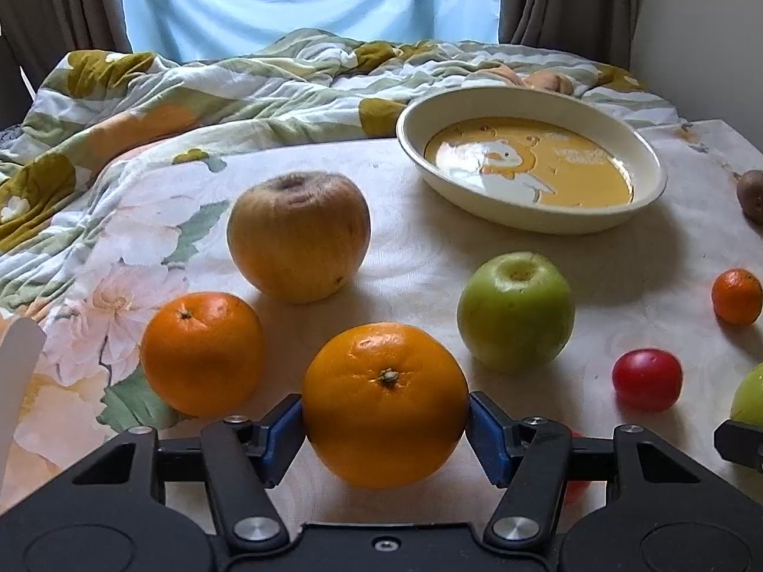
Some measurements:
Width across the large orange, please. 5.3 centimetres.
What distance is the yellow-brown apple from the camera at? 19.0 centimetres.
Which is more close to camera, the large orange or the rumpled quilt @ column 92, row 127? The large orange.
